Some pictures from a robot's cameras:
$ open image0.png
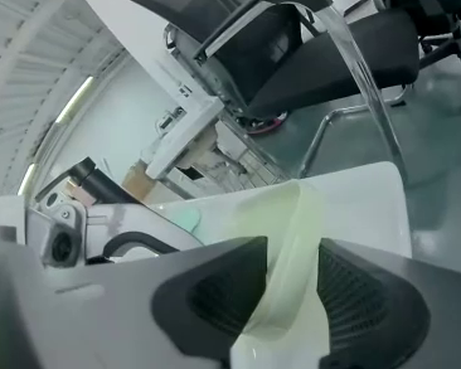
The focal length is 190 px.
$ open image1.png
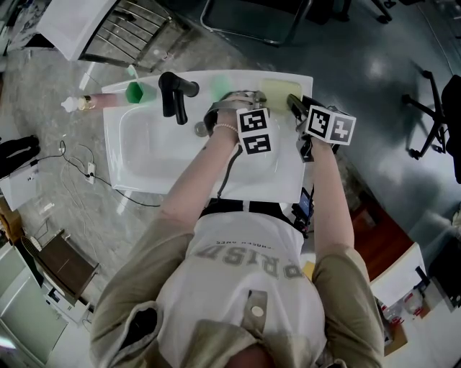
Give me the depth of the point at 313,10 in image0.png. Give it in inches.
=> It's about 7.1 in away.
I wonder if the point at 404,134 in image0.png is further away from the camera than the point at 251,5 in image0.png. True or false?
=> True
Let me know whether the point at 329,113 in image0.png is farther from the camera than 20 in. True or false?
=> True
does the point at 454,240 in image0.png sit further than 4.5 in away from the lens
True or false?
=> True
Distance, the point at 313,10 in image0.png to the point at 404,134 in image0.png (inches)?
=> It's about 24.5 in.
